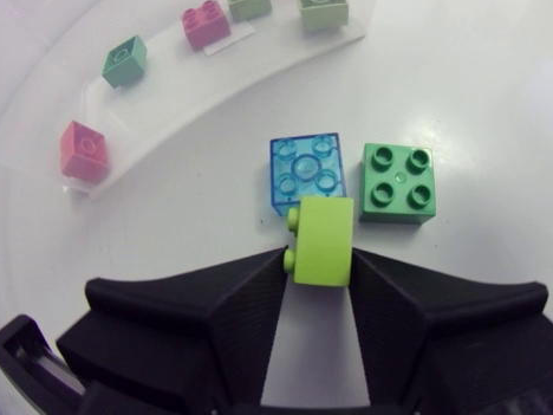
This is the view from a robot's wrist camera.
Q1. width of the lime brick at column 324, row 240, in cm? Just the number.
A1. 2.1

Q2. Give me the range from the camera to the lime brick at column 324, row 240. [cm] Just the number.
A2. 9.9

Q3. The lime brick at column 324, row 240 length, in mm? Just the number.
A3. 34

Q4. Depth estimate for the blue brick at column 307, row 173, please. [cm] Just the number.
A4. 11.4

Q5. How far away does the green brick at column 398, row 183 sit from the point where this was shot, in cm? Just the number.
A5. 10.9

